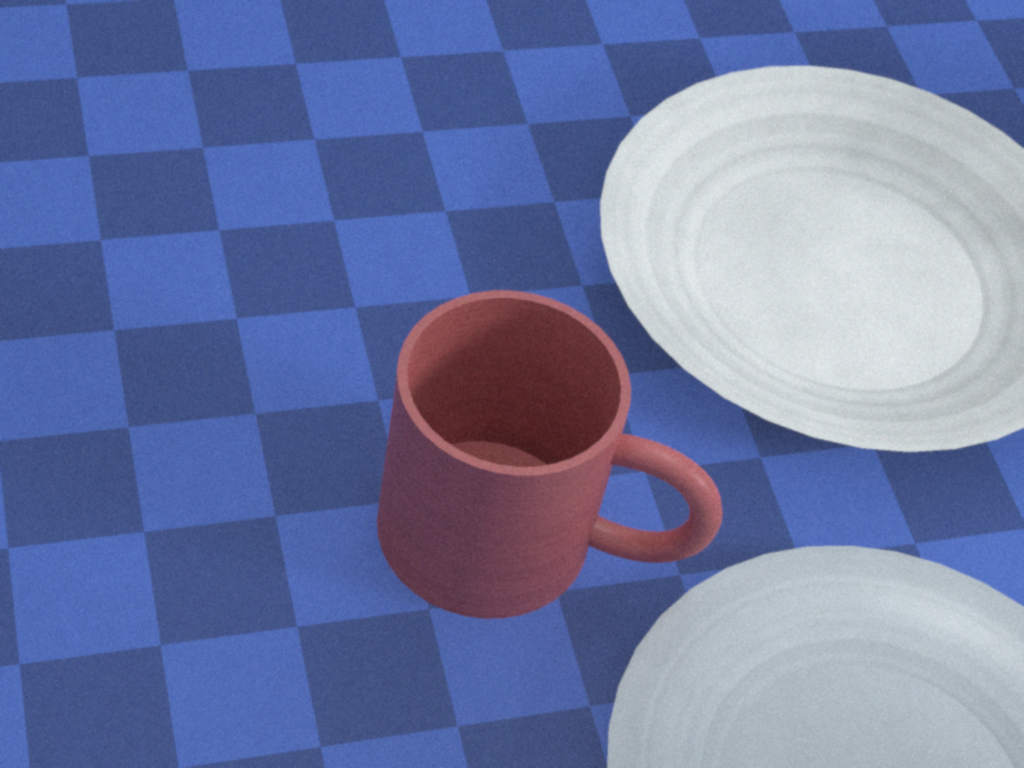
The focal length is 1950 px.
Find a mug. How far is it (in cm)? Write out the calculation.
Position in the image: (517, 413)
Endpoints: (471, 294), (571, 583)
Apparent span = sqrt((571 - 471)^2 + (583 - 294)^2) = 306 px
Actual span: about 9.9 cm
Distance from the camera = focal length * actual span / apparent span = 1950 * 9.9 / 306 = 63.1 cm
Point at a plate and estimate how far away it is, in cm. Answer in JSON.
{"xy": [829, 254], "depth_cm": 72.8}
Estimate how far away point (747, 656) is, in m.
0.607
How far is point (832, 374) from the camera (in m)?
0.691
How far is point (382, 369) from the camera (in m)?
0.671
